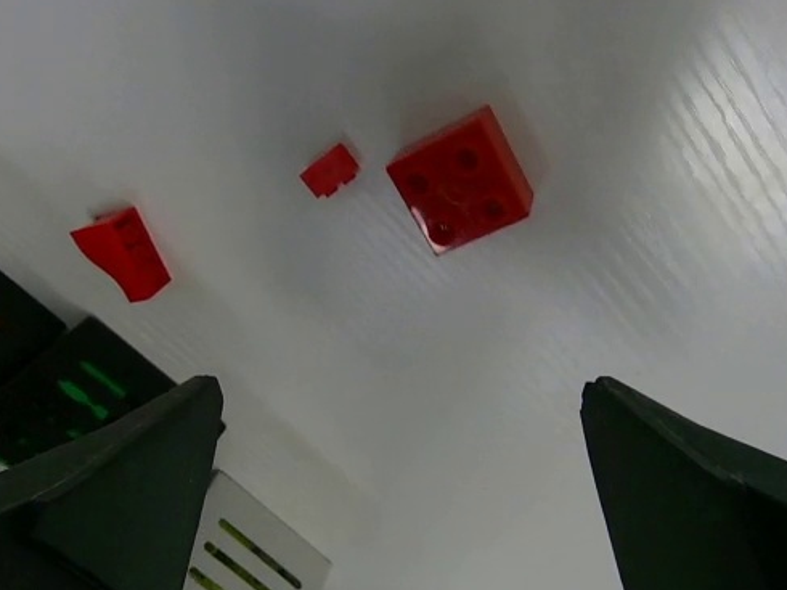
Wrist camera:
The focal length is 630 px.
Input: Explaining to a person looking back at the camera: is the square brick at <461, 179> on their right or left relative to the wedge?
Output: left
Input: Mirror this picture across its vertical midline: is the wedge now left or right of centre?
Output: right
